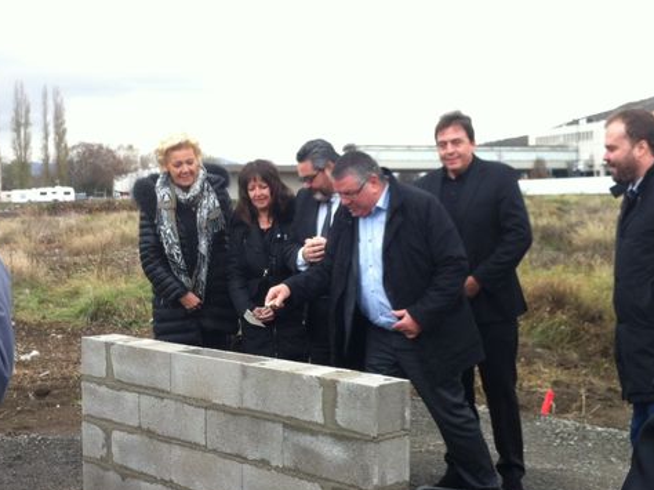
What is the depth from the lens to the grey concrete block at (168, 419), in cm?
450.0
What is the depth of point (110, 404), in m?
4.87
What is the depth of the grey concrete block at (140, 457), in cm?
469.5
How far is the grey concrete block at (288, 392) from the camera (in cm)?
395.7
